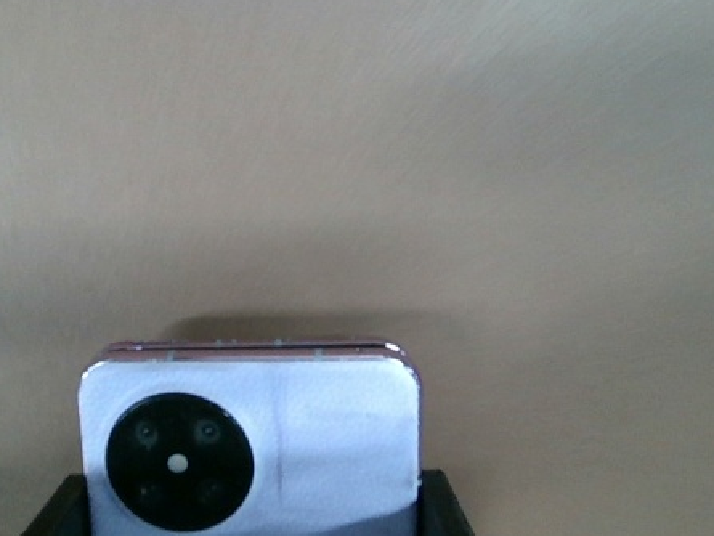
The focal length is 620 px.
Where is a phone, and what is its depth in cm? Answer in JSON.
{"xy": [252, 469], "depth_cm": 12.8}
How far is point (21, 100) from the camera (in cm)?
14.7
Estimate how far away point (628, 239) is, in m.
0.149
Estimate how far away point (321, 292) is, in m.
0.153
